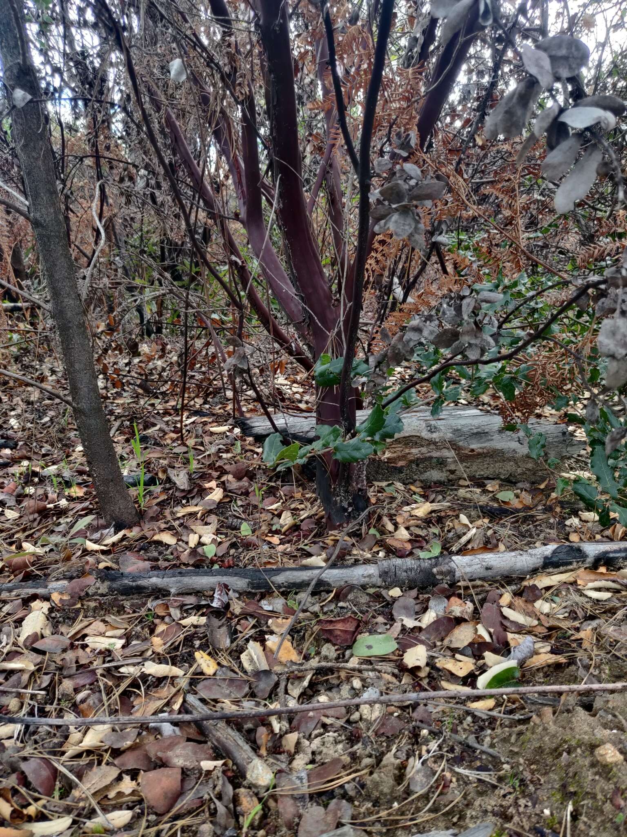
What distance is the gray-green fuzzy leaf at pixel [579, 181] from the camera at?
58.7 centimeters

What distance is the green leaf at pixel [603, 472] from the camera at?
99.0 centimeters

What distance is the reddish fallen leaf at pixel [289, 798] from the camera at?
73.3 centimeters

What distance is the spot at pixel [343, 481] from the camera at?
115.1 centimeters

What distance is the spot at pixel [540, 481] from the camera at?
130.8 centimeters

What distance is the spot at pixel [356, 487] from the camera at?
117.6 centimeters

